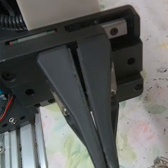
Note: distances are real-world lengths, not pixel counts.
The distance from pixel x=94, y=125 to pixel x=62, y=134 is 255 millimeters.
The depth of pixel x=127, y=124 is 321 millimeters.
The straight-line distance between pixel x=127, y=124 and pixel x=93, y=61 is 222 millimeters.
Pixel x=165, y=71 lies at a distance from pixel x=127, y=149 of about 158 millimeters.
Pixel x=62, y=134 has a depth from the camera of 353 millimeters.
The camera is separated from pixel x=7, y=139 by 386 millimeters.
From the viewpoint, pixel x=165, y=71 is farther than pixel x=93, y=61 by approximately 232 millimeters.
